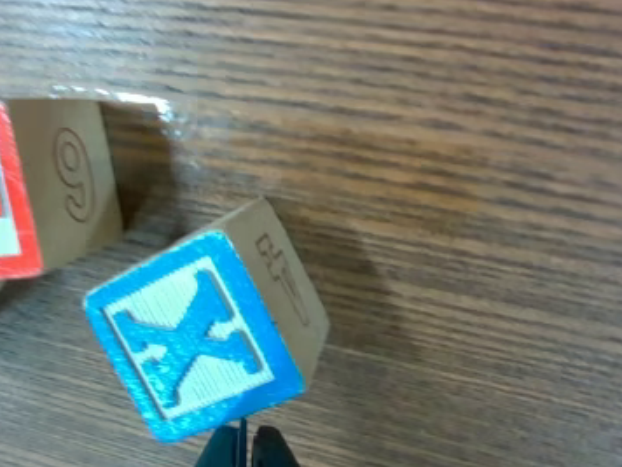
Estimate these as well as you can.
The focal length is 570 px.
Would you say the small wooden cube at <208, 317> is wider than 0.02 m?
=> yes
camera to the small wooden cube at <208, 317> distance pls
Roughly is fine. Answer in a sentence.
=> The camera is 0.09 m from the small wooden cube at <208, 317>.
